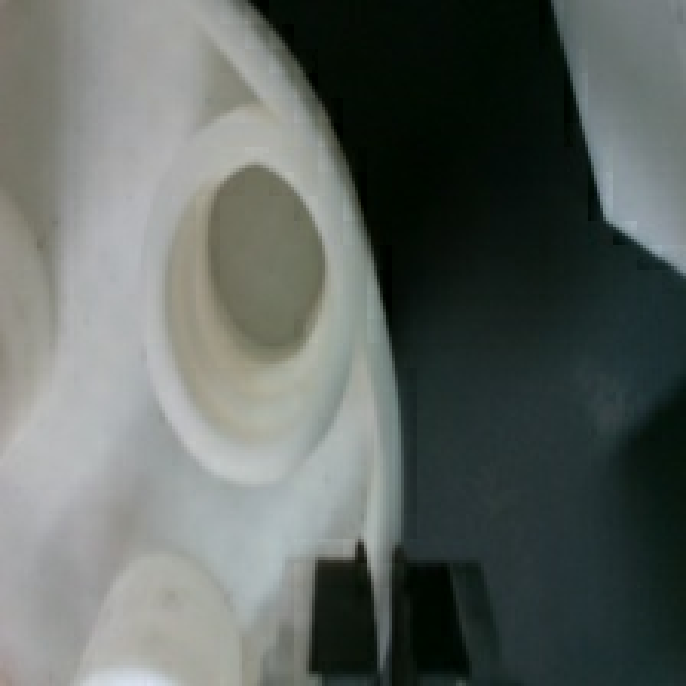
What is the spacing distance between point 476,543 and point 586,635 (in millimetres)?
31

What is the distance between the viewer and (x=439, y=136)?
95mm

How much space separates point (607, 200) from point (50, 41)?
10.8cm

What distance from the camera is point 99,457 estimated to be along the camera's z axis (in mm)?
101

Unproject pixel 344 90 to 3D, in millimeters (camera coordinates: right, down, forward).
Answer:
(-1, -27, 93)

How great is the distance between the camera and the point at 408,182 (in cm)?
9.6

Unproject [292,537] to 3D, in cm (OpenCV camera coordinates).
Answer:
(-1.2, 2.4, 10.2)

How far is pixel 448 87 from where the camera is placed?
0.09 meters

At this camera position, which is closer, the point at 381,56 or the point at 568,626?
the point at 381,56

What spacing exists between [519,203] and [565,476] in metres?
0.04

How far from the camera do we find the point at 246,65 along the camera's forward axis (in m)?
0.09

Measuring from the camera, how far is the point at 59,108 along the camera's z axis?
9.0 centimetres

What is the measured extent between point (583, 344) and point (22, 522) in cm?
12.1

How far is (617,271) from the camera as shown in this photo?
3.94 inches

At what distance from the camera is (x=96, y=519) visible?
103 millimetres

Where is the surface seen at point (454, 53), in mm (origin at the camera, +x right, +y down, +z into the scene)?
(20, -30, 92)

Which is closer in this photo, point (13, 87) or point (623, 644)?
point (13, 87)

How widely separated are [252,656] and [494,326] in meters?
0.07

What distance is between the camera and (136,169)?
0.301ft

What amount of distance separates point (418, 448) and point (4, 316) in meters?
0.08

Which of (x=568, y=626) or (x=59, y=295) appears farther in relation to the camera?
(x=568, y=626)
